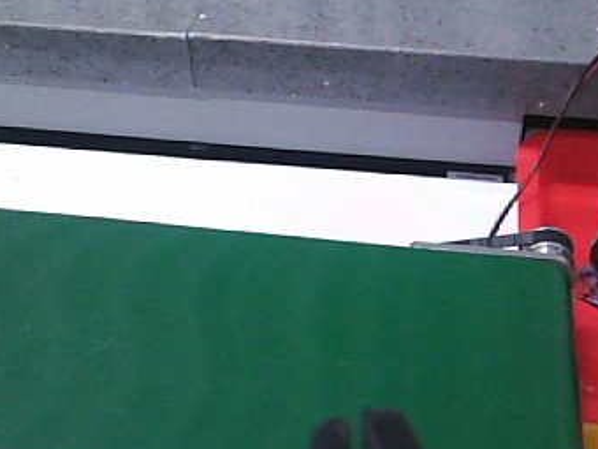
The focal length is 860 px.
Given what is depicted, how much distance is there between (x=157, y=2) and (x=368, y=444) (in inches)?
21.35

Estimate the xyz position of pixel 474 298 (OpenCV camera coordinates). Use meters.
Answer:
(0.079, 0.033, 0.388)

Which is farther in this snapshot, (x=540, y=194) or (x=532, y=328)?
(x=540, y=194)

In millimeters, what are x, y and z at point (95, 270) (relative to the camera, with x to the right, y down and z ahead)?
(-95, 22, 413)

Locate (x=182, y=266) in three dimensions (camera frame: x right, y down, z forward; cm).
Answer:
(-5.5, 2.0, 41.3)

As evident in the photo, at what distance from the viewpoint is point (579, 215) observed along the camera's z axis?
549 millimetres

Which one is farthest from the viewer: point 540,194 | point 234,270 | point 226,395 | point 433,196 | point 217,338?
point 433,196

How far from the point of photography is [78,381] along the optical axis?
0.356 m

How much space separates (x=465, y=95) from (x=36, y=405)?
32.8cm

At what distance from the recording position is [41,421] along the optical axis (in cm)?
34.0

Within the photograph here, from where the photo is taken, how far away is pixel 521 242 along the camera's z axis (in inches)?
16.63

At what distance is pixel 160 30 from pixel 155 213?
11.7cm

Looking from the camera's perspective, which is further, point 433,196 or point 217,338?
point 433,196

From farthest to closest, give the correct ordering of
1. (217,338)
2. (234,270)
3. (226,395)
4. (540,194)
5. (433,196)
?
1. (433,196)
2. (540,194)
3. (234,270)
4. (217,338)
5. (226,395)

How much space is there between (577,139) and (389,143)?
12.5cm

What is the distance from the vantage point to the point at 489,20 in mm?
571

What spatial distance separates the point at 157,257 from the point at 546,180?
276 millimetres

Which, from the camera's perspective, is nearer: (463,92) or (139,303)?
(139,303)

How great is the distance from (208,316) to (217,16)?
266 millimetres

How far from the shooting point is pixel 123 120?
2.054ft

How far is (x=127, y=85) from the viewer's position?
1.945 ft

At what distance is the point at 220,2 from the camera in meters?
0.601

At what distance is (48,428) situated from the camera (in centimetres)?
33.7
